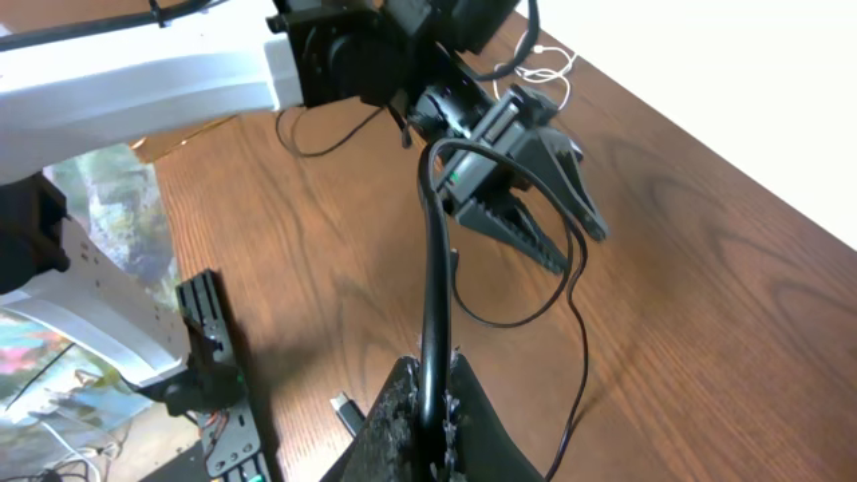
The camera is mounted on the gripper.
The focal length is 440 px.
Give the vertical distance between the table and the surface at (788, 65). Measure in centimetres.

16.3 cm

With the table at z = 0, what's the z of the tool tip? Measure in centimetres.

45.3 cm

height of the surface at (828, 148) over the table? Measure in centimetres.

10.0 cm

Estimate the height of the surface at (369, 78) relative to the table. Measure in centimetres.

38.0 cm

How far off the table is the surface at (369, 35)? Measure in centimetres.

40.5 cm

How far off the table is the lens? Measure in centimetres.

55.0 cm

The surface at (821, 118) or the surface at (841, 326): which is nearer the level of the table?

the surface at (841, 326)

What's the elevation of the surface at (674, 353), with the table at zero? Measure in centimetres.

0.0 cm

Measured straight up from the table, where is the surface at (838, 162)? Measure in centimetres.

9.1 cm

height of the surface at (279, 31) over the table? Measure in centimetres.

42.6 cm

